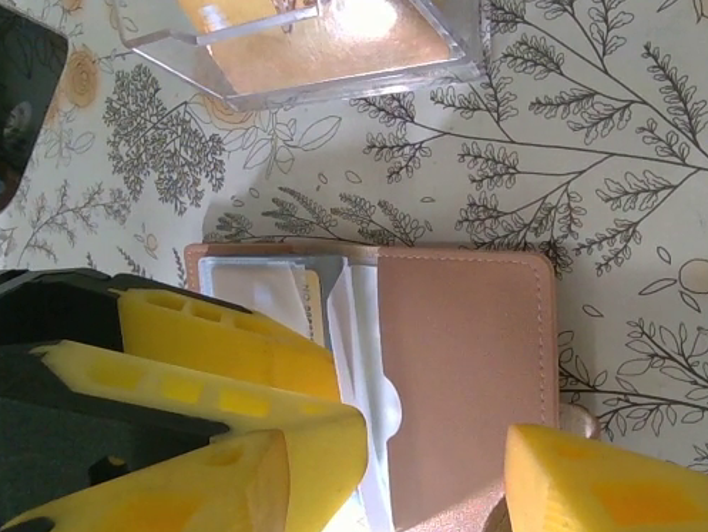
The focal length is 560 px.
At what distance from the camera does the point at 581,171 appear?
14.3 cm.
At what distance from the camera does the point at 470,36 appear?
15.4 cm.
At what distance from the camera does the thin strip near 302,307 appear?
19.2 cm.
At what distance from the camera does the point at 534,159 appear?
15.0 cm.
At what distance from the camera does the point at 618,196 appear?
13.9 cm.
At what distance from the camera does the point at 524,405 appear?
15.3 cm.
